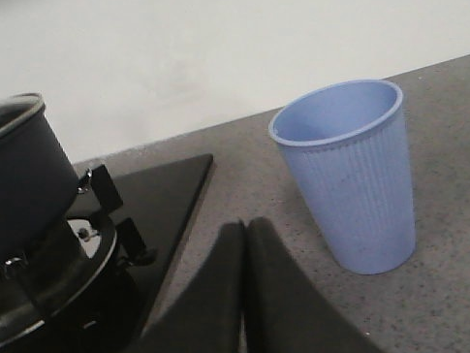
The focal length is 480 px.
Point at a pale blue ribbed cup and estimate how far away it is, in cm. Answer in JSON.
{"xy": [342, 179], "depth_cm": 26.6}
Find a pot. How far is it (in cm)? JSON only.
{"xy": [7, 177], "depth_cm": 34.5}
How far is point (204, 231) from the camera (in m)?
0.417
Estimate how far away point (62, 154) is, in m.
0.411
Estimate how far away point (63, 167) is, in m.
0.403
